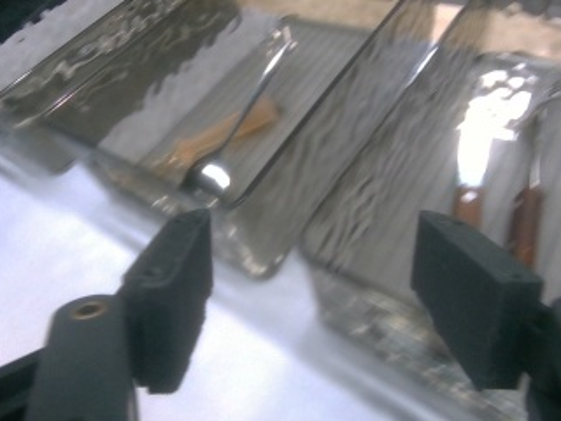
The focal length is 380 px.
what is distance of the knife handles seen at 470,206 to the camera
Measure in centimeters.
21.7
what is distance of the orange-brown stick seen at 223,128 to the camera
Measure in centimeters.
28.5
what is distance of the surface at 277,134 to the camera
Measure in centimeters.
29.1
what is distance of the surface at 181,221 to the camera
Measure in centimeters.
9.3
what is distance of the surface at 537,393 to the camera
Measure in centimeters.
6.7
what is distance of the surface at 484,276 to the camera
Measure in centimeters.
7.3
